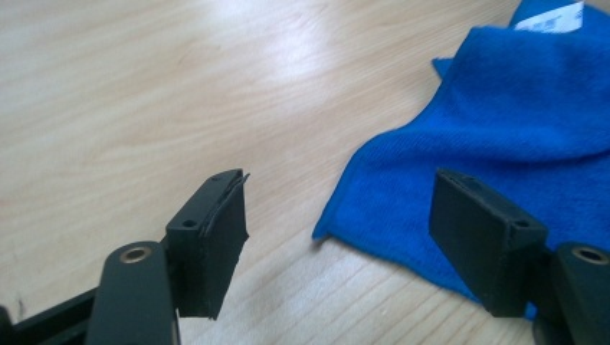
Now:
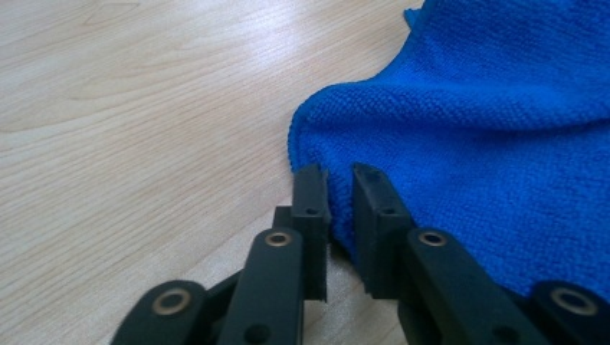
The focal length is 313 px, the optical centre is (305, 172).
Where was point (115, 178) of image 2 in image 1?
hidden
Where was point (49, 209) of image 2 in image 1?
[167, 202]
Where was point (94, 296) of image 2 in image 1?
hidden
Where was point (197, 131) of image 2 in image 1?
[272, 150]
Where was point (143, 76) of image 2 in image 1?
[227, 105]
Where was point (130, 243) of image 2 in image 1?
hidden
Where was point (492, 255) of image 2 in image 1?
hidden
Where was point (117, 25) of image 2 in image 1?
[204, 63]
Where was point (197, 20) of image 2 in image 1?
[267, 61]
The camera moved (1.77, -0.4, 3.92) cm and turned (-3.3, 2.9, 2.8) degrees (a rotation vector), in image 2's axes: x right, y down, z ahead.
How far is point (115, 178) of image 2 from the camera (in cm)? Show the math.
Match in image 1: hidden, so can't triangulate
Depth by eye ≈ 12.0 cm
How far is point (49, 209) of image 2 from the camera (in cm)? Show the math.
Match in image 1: (167, 202)
Lens distortion: small
Corrected for the turn = (167, 202) rotated by (3.3, -2.9, -2.8) degrees = (150, 192)
Disparity in x = 150 - 49 = 101 px
Pixels from centre = 150 - 305 = -155 px
Depth = (focal length * move right - pixels from centre * move ahead) / disparity = (313 * 1.77 - (-155) * 3.92) / 101 = (554.01 - (-607.6)) / 101 = 1161.61 / 101 = 11.5 cm
